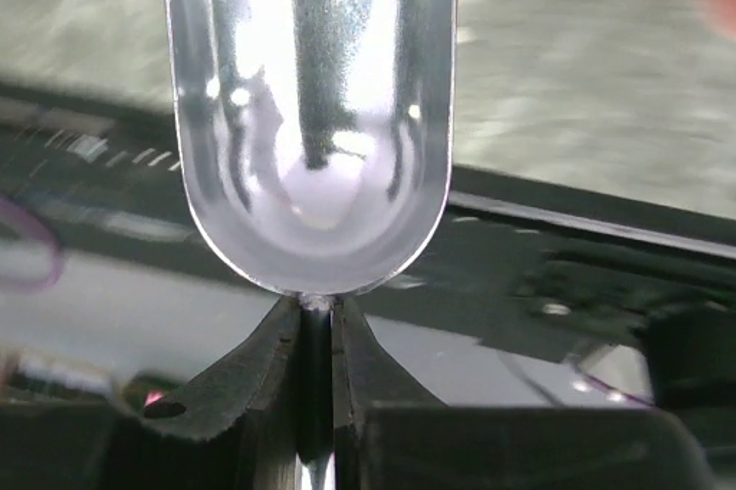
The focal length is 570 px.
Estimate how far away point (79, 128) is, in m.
0.358
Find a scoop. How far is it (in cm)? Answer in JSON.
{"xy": [314, 2], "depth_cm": 10.2}
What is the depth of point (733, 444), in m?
0.256
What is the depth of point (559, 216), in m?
0.332
